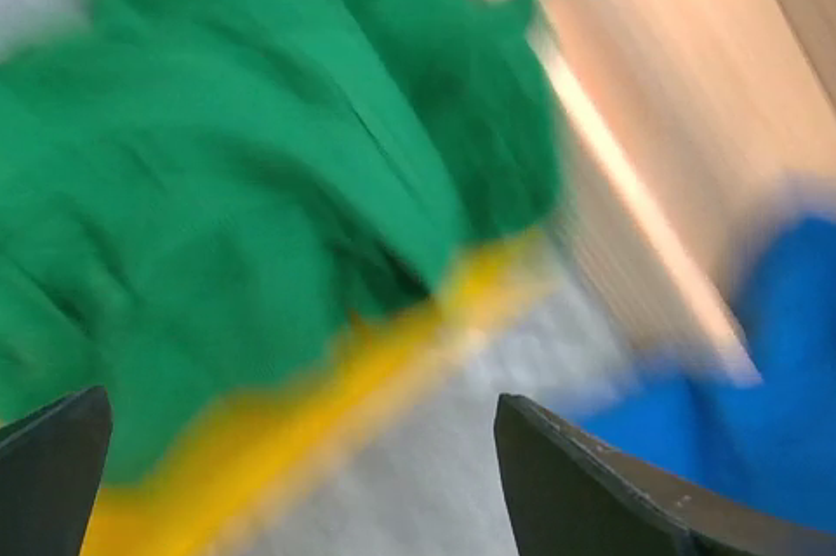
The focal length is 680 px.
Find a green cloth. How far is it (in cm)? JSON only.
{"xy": [150, 207], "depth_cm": 20.1}
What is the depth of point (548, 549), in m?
0.115
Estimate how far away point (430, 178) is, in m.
0.221
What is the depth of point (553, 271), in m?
0.341
